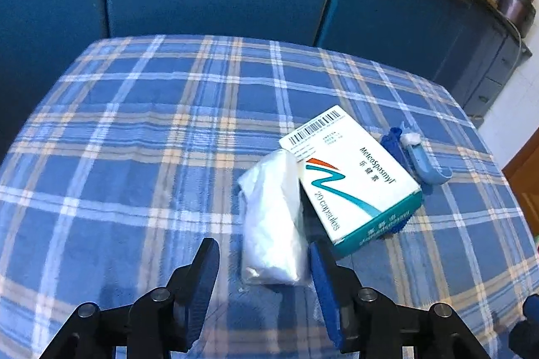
the white tissue wad span across: 30 millimeters
dist the blue plaid cloth at <125, 166> to the small green-white box at <359, 193>: 150 millimeters
camera range to the white tissue wad: 120 millimeters
